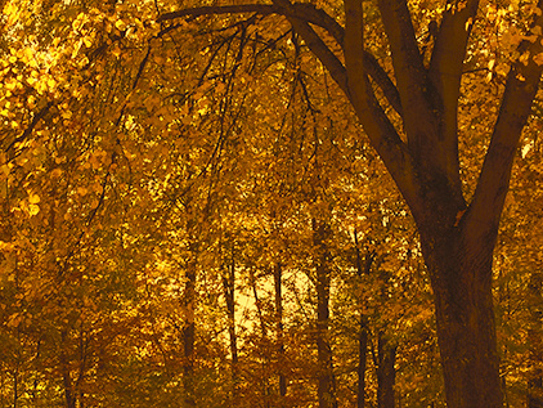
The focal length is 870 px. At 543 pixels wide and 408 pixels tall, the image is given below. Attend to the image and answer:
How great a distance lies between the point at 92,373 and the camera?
21.6 metres

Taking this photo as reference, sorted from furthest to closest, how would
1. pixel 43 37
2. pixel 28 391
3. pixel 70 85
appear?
pixel 28 391 > pixel 43 37 > pixel 70 85

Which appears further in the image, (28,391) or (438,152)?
(28,391)

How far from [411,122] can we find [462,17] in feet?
4.15

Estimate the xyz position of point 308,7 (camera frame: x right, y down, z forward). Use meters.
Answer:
(0.39, -2.24, 10.17)

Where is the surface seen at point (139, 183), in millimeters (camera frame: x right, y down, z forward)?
(-1820, -279, 11848)

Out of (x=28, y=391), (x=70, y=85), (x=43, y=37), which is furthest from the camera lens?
(x=28, y=391)

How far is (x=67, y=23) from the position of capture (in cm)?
1007

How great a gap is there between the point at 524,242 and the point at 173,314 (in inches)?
354

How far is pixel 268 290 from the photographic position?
29237 mm

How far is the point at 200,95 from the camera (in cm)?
1077

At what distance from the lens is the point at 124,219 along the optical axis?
11.6 m

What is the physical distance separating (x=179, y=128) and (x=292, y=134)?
211cm

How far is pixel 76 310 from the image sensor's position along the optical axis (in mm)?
20428

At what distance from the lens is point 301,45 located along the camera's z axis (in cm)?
1348

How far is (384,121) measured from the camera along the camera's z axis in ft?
31.9

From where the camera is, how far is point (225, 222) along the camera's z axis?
1452 centimetres

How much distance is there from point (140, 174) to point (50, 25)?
88.2 inches

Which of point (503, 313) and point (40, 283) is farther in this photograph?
point (503, 313)

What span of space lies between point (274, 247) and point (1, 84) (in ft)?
41.2

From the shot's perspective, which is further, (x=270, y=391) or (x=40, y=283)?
(x=270, y=391)

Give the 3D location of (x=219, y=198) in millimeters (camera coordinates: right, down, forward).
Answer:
(-779, -69, 12744)

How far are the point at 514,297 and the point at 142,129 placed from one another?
18.8 m
